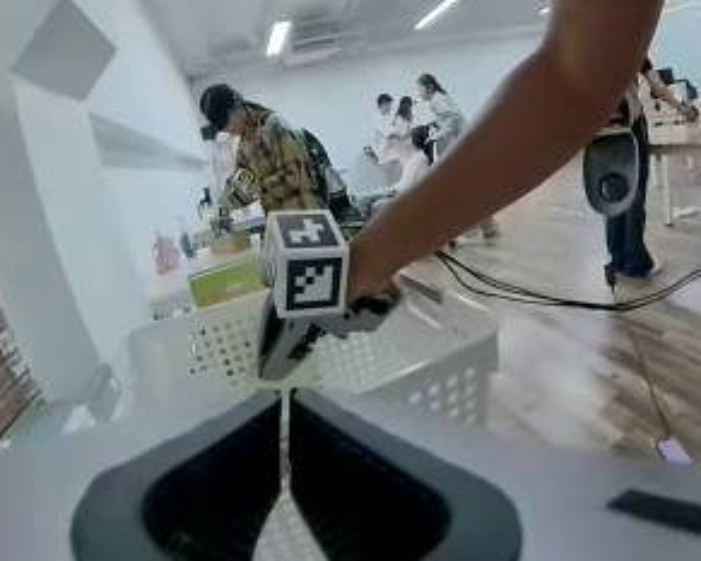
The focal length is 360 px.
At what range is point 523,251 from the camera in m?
2.905

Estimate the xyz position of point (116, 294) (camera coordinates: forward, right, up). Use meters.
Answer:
(0.868, -0.628, -0.056)

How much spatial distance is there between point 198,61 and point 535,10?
16.612ft

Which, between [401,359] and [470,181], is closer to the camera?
[470,181]

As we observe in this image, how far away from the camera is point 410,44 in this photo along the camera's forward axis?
4383mm

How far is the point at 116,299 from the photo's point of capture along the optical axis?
86.2 centimetres

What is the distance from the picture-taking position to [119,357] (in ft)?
1.179

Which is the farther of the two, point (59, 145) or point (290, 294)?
point (59, 145)

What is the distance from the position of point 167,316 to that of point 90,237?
530 mm

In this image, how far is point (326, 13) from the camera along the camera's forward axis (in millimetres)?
3799

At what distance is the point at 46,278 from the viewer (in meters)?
0.628

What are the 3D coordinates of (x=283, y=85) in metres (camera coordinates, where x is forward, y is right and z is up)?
(4.208, -0.818, 2.519)

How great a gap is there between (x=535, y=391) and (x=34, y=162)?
6.243ft

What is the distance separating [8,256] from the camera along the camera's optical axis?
58.8cm

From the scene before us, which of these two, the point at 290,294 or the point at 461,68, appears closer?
the point at 290,294

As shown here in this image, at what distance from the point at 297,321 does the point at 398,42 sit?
17.054 ft

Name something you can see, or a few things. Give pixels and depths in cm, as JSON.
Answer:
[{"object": "white basket", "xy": [442, 374], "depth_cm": 27.4}]

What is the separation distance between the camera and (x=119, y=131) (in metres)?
1.304
